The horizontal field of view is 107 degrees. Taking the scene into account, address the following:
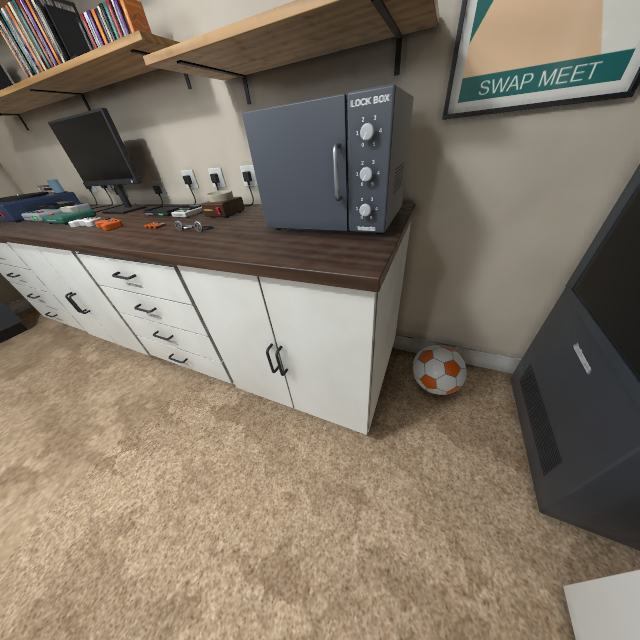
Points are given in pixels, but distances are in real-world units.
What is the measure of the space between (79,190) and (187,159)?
45.94 inches

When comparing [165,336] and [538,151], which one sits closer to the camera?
[538,151]

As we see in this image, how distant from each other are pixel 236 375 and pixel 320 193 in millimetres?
796

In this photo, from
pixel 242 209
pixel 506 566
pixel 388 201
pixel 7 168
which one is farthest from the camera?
pixel 7 168

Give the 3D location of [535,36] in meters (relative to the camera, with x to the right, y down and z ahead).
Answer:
(0.532, -0.700, 0.586)

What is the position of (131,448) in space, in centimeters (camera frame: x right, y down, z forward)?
(-81.6, 55.6, 102.6)

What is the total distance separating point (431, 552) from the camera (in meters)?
0.694

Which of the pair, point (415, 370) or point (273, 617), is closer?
point (273, 617)

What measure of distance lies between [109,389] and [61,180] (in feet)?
5.263

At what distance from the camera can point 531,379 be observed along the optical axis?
0.933 metres

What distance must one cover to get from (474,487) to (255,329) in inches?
35.99

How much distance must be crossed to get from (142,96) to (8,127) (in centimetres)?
140.5

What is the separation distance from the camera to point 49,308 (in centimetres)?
160.9

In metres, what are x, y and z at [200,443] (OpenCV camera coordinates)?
(-0.512, 0.529, 1.016)

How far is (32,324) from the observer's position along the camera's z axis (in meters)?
1.933

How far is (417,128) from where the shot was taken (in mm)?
778

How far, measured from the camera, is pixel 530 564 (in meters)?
0.658

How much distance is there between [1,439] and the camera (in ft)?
3.667

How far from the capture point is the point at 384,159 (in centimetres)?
53.6

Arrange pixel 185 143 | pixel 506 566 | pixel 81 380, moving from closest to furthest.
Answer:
pixel 506 566 < pixel 185 143 < pixel 81 380

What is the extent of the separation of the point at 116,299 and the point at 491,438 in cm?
169.9

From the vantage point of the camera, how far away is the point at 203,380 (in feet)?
4.248
